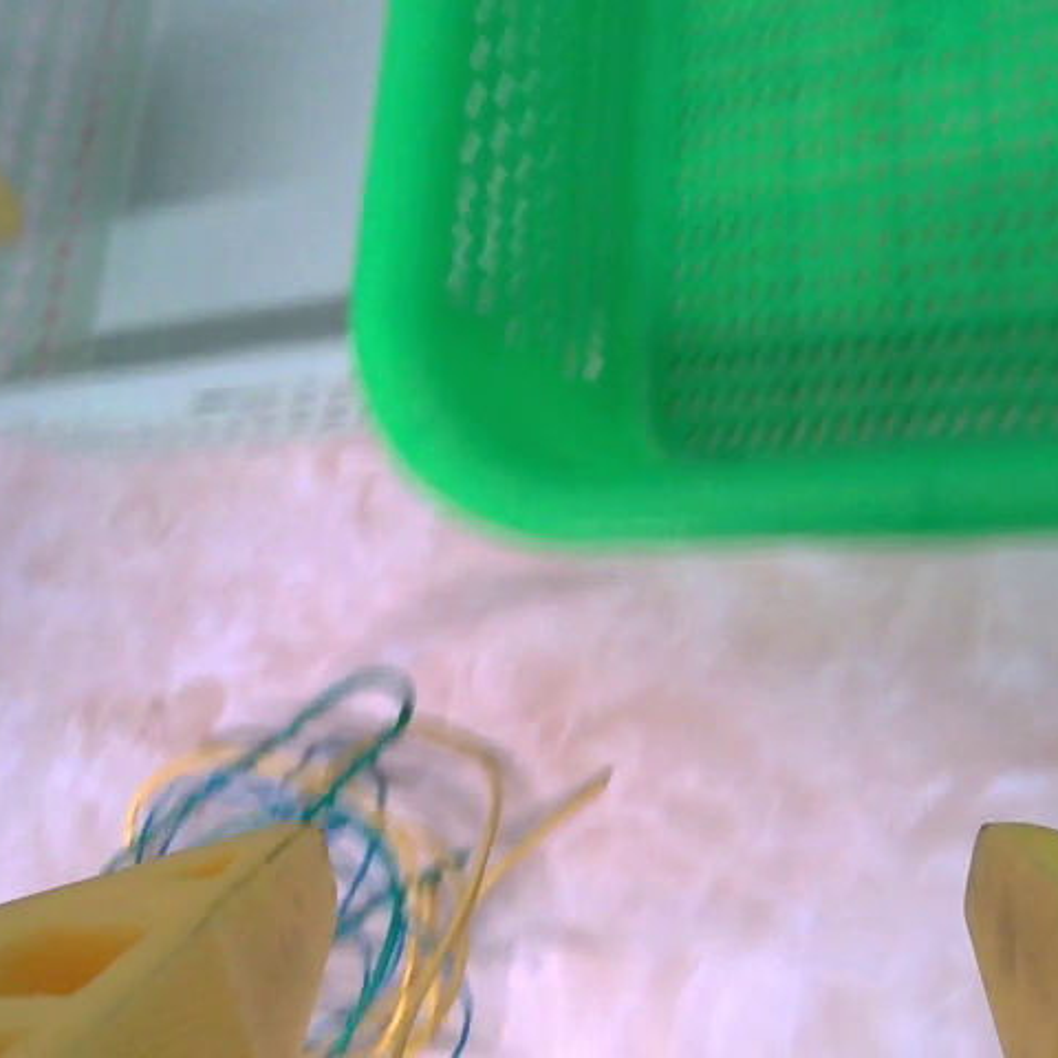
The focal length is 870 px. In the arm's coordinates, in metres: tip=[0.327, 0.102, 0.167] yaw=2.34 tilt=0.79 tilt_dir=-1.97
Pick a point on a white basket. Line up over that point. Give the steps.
White basket: at (177, 142)
Spot straight below the gripper: (860, 805)
Error right in the image ≈ -0.288 m
Error up in the image ≈ 0.287 m
Image right, in the arm's axes = (cos(yaw), sin(yaw)) = (cos(2.34), sin(2.34)) = (-0.696, 0.718)
Image up, in the arm's axes = (-sin(yaw), cos(yaw)) = (-0.718, -0.696)
Move = error right × image right + error up × image up = -0.288 × (-0.696, 0.718) + 0.287 × (-0.718, -0.696) = (-0.006, -0.407) m
Target = tip + move = (0.327, 0.102) + (-0.006, -0.407) = (0.321, -0.305) m
Length of the move = √((-0.006)² + (-0.407)²) = 0.407 m
Lined up to begin with (within 0.02 m)? 0.407 ≥ 0.02, so no
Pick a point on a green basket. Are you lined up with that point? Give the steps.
Green basket: at (717, 265)
Spot straight below the gripper: (860, 805)
Error right in the image ≈ -0.034 m
Error up in the image ≈ 0.168 m
Image right, in the arm's axes = (cos(yaw), sin(yaw)) = (cos(2.34), sin(2.34)) = (-0.696, 0.718)
Image up, in the arm's axes = (-sin(yaw), cos(yaw)) = (-0.718, -0.696)
Move = error right × image right + error up × image up = -0.034 × (-0.696, 0.718) + 0.168 × (-0.718, -0.696) = (-0.097, -0.141) m
Target = tip + move = (0.327, 0.102) + (-0.097, -0.141) = (0.230, -0.039) m
Length of the move = √((-0.097)² + (-0.141)²) = 0.171 m
Lined up (within 0.02 m)? 0.171 ≥ 0.02, so no
